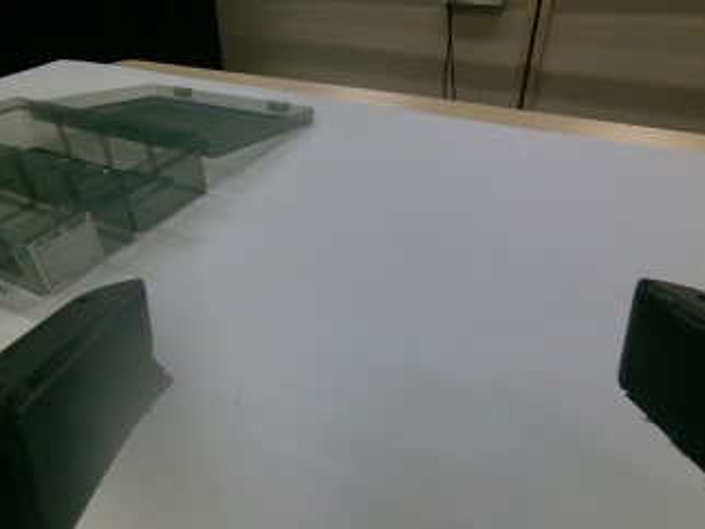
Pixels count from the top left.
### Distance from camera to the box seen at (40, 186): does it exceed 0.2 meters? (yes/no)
Yes

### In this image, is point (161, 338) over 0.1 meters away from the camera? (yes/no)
Yes

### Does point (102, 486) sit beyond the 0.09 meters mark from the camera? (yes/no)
Yes

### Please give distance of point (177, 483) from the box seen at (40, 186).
0.233 meters

